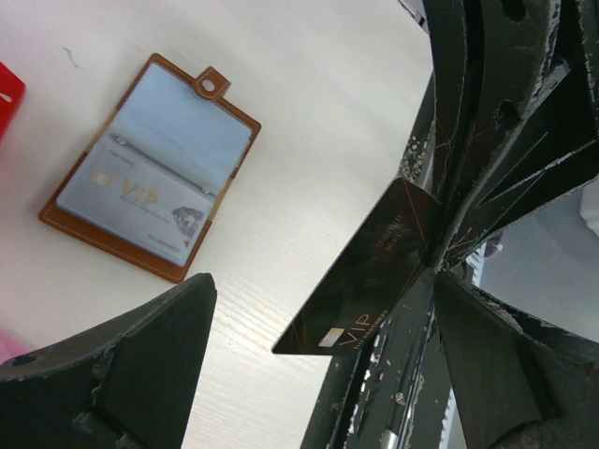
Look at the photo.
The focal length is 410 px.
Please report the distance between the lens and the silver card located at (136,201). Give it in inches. 12 in
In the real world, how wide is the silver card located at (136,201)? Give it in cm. 6 cm
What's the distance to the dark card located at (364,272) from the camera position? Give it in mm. 156 mm
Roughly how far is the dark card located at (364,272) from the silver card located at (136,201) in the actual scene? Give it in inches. 8 in
